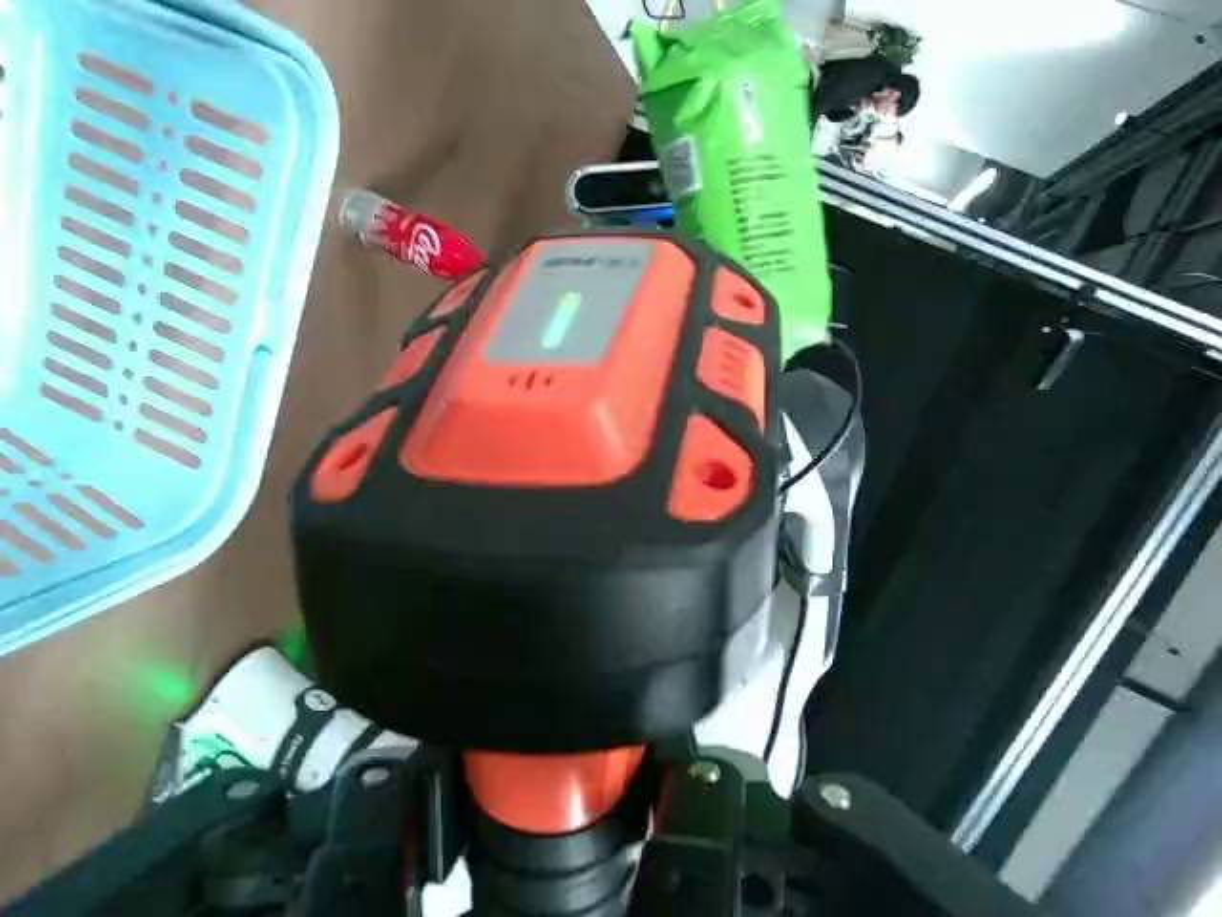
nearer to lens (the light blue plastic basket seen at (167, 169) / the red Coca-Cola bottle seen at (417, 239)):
the light blue plastic basket
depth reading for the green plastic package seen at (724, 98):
318 mm
